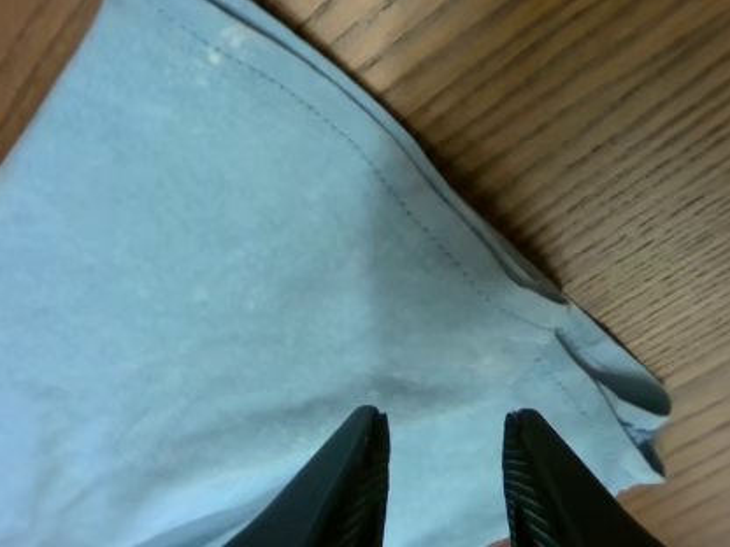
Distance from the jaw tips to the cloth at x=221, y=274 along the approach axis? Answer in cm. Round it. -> I'd say 8 centimeters.
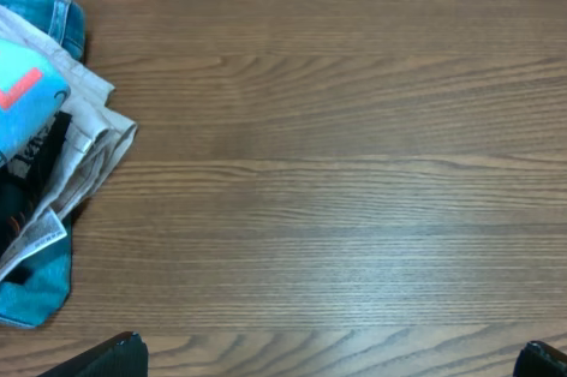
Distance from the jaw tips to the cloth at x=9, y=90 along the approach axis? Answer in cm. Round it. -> I'd say 16 centimeters.
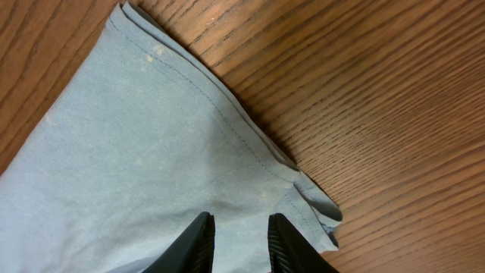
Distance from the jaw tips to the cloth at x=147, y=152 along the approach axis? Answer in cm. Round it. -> I'd say 8 centimeters.
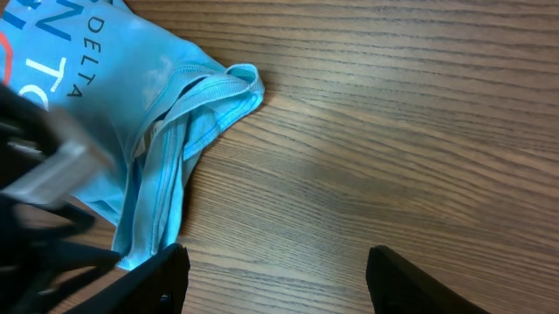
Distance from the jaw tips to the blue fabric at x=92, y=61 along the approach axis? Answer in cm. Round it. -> I'd say 18 centimeters.
